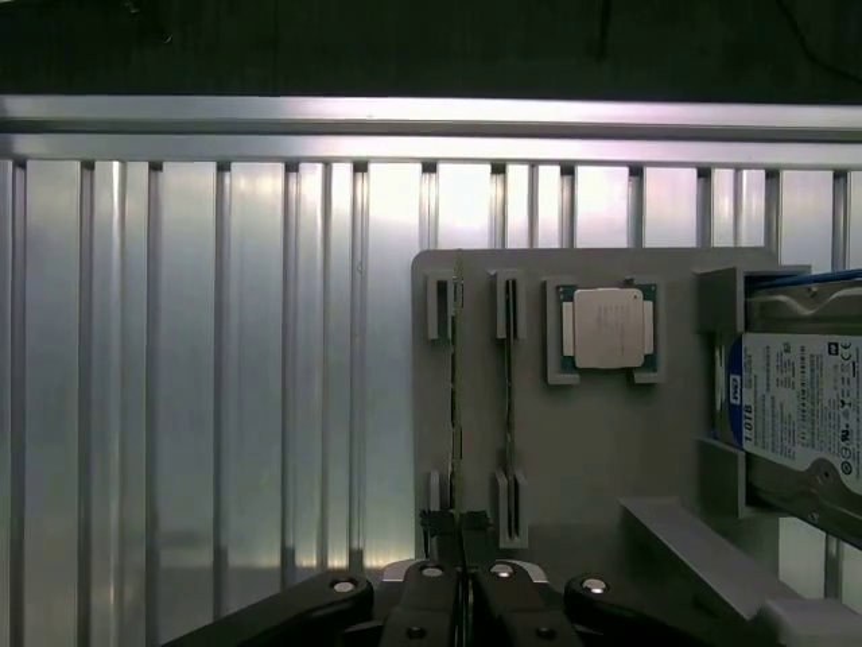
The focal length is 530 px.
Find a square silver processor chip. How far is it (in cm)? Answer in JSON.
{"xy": [609, 313], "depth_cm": 28.5}
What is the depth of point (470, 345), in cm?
29.9
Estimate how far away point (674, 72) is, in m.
1.17
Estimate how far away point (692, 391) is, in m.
0.30
